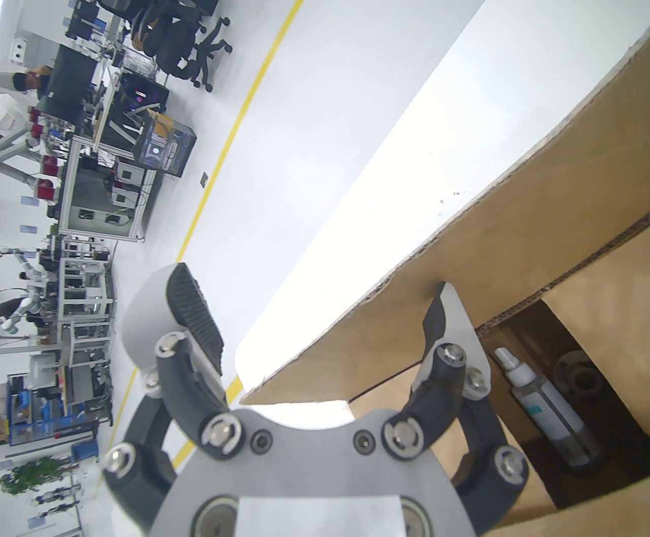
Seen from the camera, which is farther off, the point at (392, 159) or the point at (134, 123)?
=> the point at (134, 123)
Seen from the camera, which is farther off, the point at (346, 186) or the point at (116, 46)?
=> the point at (116, 46)
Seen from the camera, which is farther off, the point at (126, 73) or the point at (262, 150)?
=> the point at (126, 73)
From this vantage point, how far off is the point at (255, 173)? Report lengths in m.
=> 1.67 m
